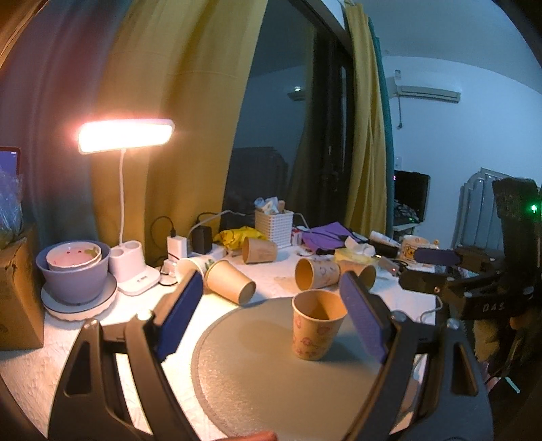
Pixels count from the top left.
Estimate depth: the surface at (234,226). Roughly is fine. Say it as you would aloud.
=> Seventy centimetres
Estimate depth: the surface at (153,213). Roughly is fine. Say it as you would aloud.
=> Forty-five centimetres
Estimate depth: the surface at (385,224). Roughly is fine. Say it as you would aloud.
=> One hundred thirty centimetres
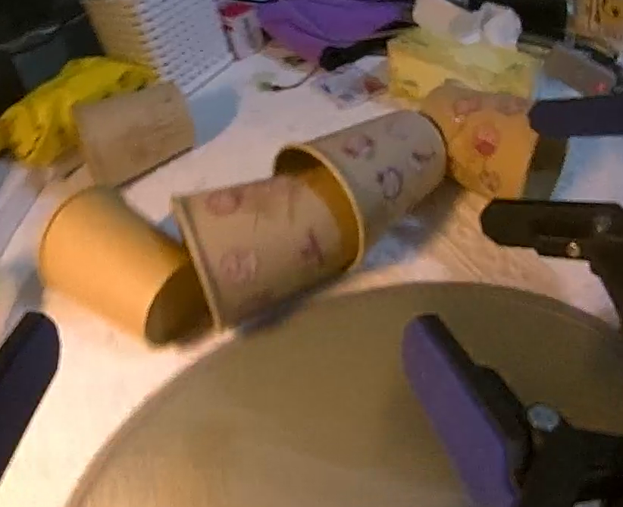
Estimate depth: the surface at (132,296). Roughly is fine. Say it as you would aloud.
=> Twenty-two centimetres
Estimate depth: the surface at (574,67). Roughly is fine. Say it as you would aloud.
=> Thirty centimetres
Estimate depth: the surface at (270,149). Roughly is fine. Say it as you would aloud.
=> Thirty-five centimetres
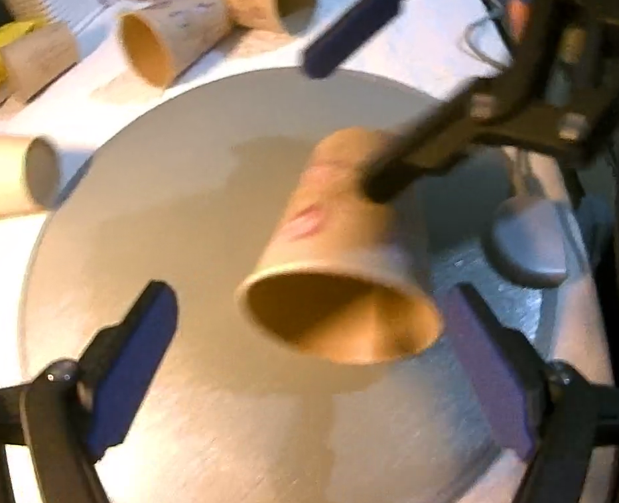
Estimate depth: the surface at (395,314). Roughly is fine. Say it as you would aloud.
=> Seventeen centimetres
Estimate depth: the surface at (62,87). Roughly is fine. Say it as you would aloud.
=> Thirty-five centimetres
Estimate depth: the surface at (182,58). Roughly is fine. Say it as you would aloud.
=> Thirty centimetres
